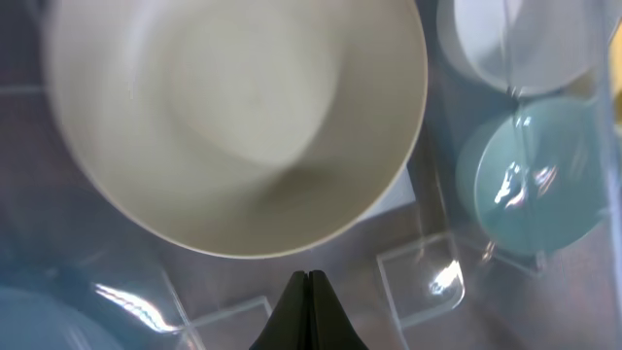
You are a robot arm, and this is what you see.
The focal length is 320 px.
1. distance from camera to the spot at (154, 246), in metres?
0.253 m
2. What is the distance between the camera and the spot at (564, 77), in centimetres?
22.0 cm
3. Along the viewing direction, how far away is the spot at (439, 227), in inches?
10.9 in
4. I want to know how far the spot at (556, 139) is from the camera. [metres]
0.242 m
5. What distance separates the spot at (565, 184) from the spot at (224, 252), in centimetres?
26.6 cm
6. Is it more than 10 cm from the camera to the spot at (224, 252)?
yes
